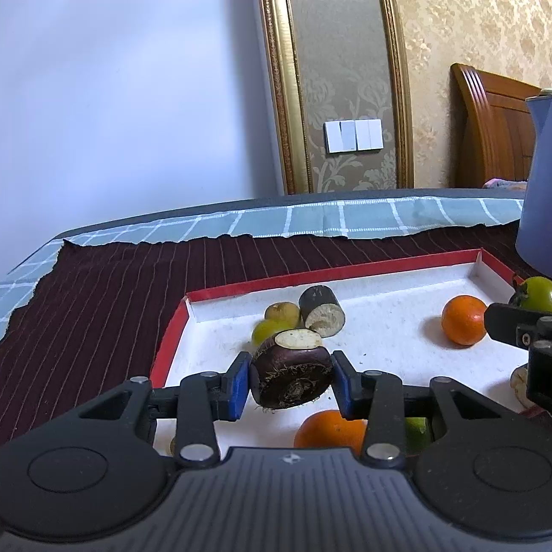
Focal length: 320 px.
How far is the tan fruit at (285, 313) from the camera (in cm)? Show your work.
Physical span ≈ 2.9 cm
Edges: (268, 306), (300, 320)
Span in pixels = √((300 - 268)² + (320 - 306)²) = 35 px
Distance from the camera = focal length · physical span / span in pixels = 320 · 2.9 / 35 = 26.5 cm
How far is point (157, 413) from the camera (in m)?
0.089
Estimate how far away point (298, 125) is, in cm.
74.6
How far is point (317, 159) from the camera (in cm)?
81.5
